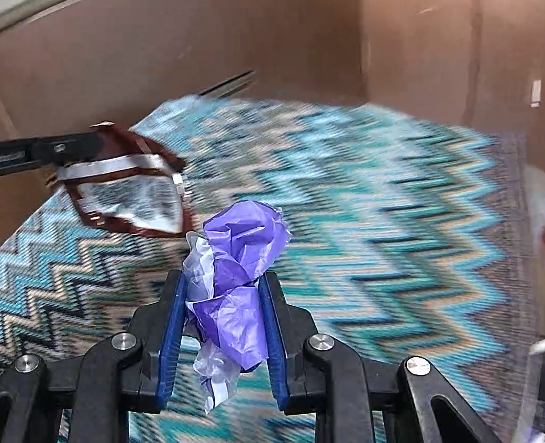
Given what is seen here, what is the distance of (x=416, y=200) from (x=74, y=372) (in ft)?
1.029

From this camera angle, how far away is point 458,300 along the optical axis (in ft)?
0.721

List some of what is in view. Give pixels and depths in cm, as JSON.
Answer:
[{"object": "crumpled purple plastic wrapper", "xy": [238, 259], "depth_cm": 11.9}, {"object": "rug", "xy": [372, 207], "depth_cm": 30.6}]

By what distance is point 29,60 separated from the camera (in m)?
0.381

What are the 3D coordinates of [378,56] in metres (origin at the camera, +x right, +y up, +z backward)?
(0.426, 0.611, -1.074)

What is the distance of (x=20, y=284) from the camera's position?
276 mm

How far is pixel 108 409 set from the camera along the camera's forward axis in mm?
51

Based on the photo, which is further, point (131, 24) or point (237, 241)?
point (131, 24)

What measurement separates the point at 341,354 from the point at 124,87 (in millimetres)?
635

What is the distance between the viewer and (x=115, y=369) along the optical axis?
6.3 cm

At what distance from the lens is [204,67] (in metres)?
0.660

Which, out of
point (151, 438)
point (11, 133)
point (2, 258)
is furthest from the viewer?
point (11, 133)

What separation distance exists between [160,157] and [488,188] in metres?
0.329

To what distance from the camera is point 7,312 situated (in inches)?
9.78

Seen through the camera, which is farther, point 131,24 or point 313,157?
point 131,24

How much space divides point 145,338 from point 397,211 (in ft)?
0.894

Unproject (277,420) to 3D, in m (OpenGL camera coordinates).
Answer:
(0.008, -0.129, -0.181)

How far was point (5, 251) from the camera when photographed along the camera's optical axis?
1.036ft
